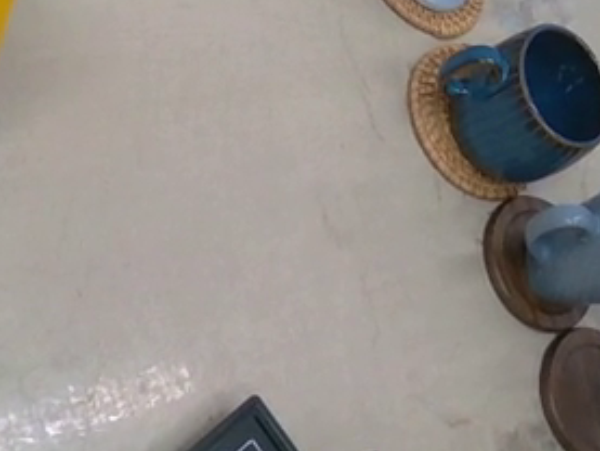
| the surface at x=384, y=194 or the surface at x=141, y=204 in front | the surface at x=141, y=204 |
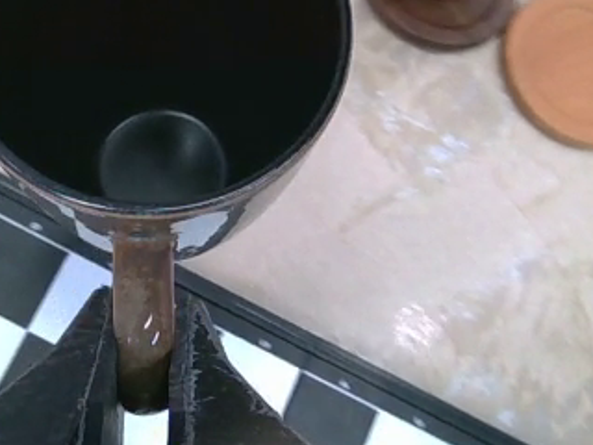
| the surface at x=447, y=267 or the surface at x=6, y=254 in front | the surface at x=6, y=254 |
